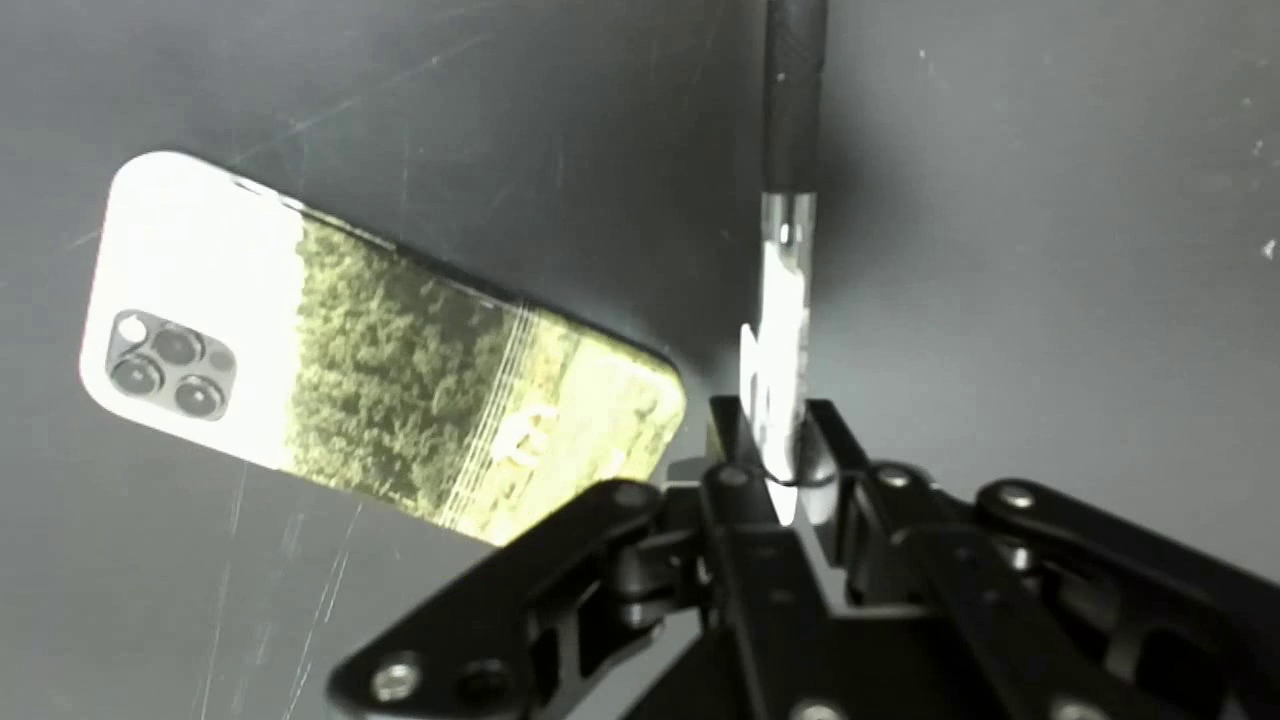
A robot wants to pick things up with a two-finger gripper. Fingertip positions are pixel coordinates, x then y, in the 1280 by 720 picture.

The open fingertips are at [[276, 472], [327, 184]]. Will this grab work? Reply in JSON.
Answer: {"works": true}

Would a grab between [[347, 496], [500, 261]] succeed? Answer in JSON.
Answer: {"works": true}

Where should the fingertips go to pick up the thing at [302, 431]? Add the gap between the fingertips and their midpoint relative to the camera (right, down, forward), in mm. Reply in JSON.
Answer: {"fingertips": [[351, 498], [452, 236]], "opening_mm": 90, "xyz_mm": [-68, 4, 202]}

